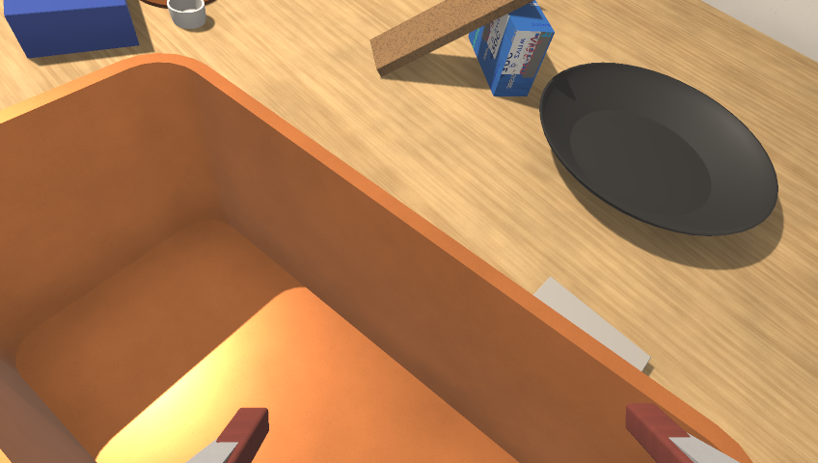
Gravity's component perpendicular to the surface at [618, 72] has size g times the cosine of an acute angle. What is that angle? 45°
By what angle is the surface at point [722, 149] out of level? 31°
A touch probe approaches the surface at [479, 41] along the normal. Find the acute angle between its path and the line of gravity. 90°
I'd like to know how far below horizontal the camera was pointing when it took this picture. 53°
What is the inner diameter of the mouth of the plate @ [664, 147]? 22 cm
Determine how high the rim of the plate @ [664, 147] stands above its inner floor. 3 cm
